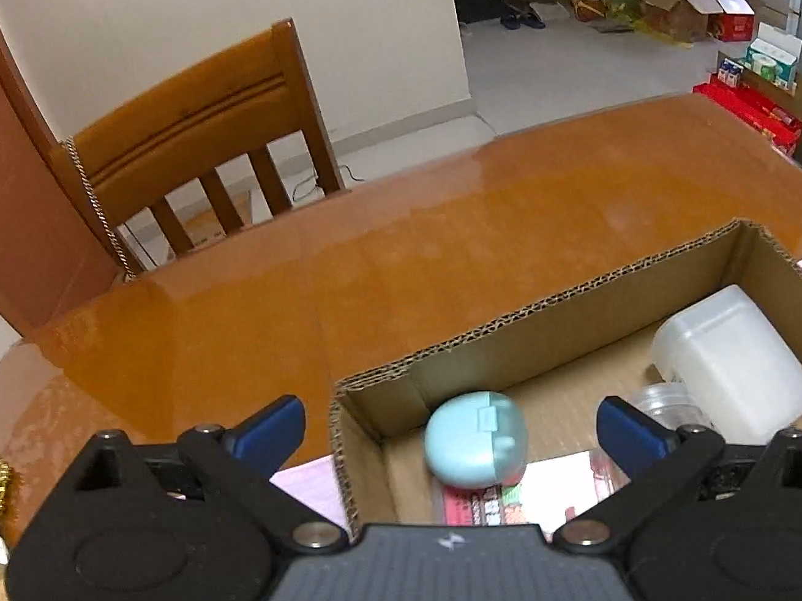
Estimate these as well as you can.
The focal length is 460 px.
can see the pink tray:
No.
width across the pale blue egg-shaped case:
49 millimetres.
